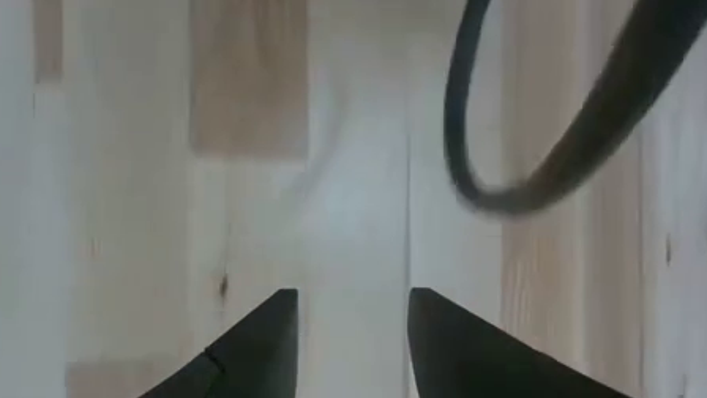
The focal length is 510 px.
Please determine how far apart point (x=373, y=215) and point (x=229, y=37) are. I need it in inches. 3.5 inches
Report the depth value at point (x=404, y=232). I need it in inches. 8.5 inches
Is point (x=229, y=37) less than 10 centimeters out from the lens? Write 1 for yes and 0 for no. 0
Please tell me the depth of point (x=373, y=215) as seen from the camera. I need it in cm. 21.0 centimeters
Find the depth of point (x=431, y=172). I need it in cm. 22.0 centimeters
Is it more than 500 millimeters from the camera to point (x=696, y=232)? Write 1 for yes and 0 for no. 0
